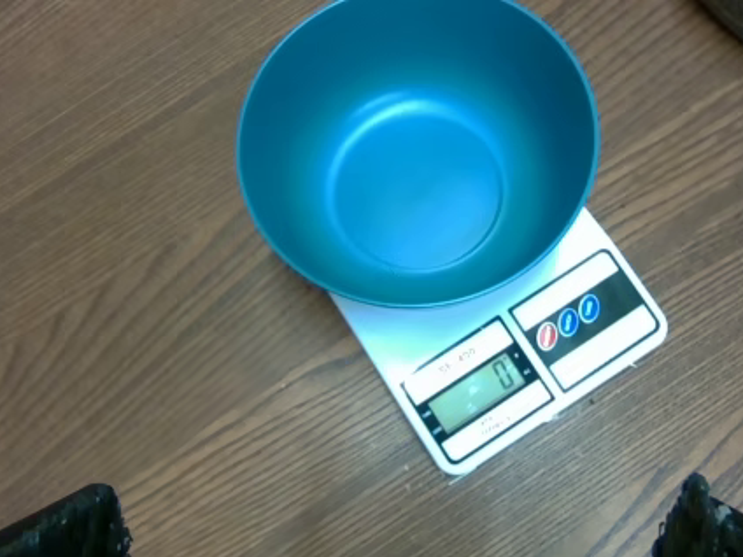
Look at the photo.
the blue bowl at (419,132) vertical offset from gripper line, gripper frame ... up: 0.022 m
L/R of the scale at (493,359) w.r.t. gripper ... right
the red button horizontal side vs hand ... right
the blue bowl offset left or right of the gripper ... right: 0.009 m
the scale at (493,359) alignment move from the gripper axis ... right: 0.050 m and down: 0.089 m
